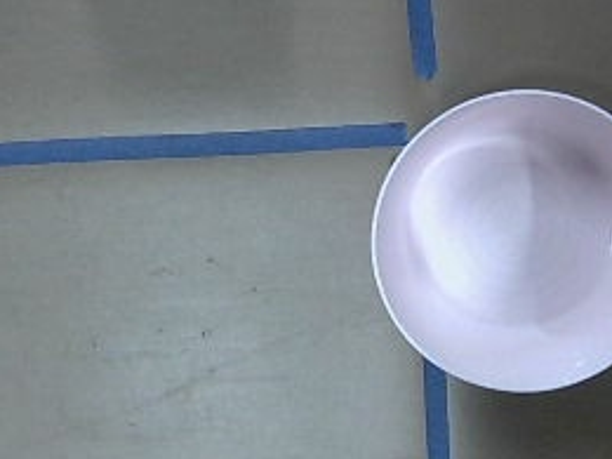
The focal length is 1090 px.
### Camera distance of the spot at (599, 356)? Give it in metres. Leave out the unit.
0.424

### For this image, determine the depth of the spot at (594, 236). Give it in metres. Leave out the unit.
0.452

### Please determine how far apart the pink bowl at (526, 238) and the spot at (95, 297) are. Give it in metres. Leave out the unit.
0.191

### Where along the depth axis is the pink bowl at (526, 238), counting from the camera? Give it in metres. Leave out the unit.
0.461

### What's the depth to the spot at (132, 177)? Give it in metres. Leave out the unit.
0.481

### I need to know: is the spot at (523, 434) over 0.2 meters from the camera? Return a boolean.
true

